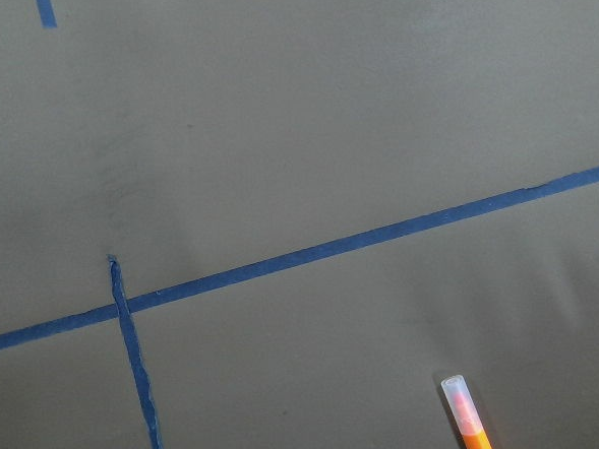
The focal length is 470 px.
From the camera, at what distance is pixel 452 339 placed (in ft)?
1.076

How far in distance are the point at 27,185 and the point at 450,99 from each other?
305 millimetres

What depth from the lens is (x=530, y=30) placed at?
1.113ft

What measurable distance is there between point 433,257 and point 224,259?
14.7 cm

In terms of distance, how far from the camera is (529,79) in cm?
33.7

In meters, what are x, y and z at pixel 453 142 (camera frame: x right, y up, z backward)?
(0.109, 0.058, -0.335)

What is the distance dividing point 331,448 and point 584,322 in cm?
19.7

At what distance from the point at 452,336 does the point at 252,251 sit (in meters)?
0.151

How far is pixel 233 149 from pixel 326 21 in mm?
114

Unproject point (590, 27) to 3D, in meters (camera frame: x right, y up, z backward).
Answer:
(0.210, 0.142, -0.339)

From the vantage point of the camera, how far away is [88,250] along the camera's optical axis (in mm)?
331

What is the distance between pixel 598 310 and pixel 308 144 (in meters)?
0.234

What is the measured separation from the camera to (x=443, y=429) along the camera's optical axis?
32.5 centimetres

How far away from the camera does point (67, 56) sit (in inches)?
13.29

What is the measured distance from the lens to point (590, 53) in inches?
13.32

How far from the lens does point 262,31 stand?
339mm

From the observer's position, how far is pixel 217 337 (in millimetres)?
328

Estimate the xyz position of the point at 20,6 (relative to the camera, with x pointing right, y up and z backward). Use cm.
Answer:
(-20.0, 15.7, -33.9)
